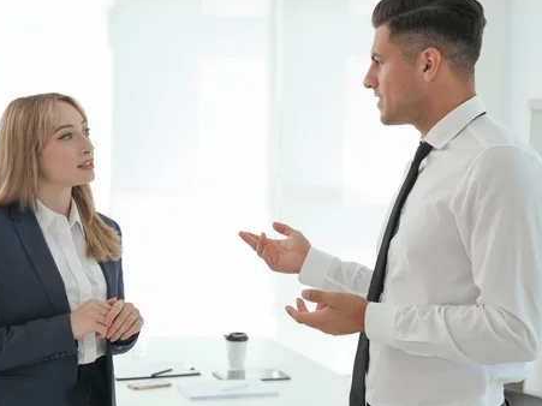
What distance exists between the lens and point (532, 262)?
136 cm

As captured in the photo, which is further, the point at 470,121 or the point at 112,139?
the point at 112,139

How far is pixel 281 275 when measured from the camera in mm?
4996

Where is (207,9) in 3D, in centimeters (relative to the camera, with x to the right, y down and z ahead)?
(-44, -133, 481)

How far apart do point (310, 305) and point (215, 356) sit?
224cm

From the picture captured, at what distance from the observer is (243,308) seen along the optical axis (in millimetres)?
4913

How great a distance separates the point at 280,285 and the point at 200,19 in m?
1.92

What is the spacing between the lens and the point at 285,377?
2.51 metres

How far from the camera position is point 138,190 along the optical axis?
4.74 m

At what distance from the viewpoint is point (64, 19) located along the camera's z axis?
458 centimetres

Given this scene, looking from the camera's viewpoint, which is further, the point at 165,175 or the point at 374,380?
the point at 165,175

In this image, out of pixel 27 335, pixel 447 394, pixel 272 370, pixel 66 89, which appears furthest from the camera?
pixel 66 89

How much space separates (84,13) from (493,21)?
2721 millimetres

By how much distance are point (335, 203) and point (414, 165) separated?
3.39m

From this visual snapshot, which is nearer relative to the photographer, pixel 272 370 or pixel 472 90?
pixel 472 90

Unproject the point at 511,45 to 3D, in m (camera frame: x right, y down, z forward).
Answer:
(1.60, -1.06, 4.75)

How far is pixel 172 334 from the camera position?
475 cm

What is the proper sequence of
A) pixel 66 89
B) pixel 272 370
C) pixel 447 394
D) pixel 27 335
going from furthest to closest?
pixel 66 89, pixel 272 370, pixel 27 335, pixel 447 394

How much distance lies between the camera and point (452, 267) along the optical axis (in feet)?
4.80

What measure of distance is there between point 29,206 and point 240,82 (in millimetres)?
3019

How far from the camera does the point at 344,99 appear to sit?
16.5 feet

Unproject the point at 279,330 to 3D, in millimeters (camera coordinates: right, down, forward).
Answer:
(60, 909, 4964)

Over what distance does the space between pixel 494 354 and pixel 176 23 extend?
152 inches
